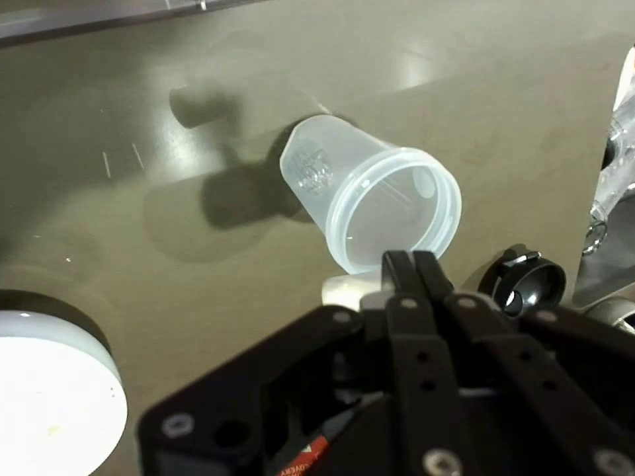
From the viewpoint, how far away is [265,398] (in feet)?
0.309

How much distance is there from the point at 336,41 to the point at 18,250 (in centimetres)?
27.7

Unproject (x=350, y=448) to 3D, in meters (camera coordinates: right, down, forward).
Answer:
(0.006, 0.036, 0.083)

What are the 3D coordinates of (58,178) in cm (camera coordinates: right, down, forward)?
(-17.7, -4.1, 33.5)

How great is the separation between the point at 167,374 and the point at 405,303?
0.381m

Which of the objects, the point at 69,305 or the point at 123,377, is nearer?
the point at 69,305

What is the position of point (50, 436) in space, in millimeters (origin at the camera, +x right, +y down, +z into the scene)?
(-192, 143, 352)

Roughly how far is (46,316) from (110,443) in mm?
113

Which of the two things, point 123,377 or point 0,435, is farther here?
point 123,377

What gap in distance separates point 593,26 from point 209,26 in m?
0.372

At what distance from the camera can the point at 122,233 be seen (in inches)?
14.65

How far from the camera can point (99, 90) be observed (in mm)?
320

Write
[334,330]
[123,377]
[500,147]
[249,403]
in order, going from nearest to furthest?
[249,403] < [334,330] < [123,377] < [500,147]

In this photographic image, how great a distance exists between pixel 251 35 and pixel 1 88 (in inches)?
6.31

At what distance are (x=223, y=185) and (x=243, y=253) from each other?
2.66 inches

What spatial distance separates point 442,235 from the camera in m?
0.332

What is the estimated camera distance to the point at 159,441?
0.081 m

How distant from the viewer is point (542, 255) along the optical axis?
610 mm

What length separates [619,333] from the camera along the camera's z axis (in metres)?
0.112

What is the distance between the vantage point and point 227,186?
389mm

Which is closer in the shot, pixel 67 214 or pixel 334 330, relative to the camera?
pixel 334 330

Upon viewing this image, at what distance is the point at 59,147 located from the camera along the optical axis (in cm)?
32.6

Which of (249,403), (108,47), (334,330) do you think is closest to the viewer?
(249,403)
